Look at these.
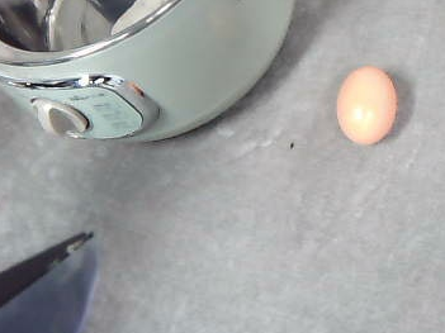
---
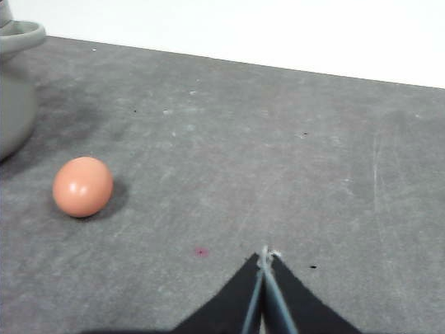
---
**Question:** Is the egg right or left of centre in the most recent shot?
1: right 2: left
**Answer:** 2

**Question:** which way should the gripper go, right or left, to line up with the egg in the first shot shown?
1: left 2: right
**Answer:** 2

